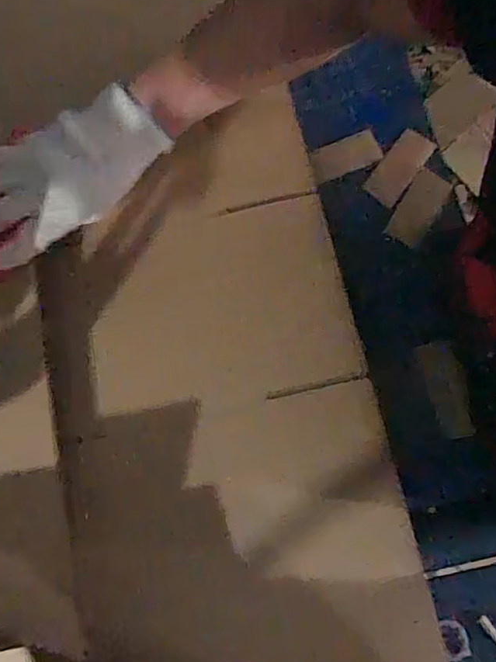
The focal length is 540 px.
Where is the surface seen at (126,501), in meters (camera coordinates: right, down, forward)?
(-0.084, 0.118, 0.376)

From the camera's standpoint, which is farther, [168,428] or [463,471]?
[463,471]

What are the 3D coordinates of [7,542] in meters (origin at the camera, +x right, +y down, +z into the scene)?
(-0.158, 0.138, 0.359)

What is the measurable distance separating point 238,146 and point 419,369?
0.254 meters

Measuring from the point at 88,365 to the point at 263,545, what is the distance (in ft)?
0.586

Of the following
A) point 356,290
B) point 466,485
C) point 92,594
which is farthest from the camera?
point 356,290

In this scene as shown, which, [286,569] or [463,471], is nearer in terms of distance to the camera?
[286,569]

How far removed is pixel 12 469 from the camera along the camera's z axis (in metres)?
0.373

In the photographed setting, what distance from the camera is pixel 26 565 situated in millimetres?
352

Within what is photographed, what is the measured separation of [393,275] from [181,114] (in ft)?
0.754

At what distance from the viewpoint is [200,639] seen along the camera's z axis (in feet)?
1.138

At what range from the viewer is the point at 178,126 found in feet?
1.329

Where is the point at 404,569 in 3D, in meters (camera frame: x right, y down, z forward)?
(0.106, 0.161, 0.367)

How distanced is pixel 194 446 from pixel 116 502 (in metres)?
0.065

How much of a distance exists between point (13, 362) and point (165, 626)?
208mm

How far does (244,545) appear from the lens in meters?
0.374

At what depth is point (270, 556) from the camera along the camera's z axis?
372mm

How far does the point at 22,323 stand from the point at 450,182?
39.0 cm

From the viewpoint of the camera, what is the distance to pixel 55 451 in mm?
378

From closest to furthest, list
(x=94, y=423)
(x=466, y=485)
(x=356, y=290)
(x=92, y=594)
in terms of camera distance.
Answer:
1. (x=92, y=594)
2. (x=94, y=423)
3. (x=466, y=485)
4. (x=356, y=290)

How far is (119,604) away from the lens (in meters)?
0.347

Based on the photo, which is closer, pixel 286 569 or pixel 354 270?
pixel 286 569

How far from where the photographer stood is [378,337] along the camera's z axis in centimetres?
47.4
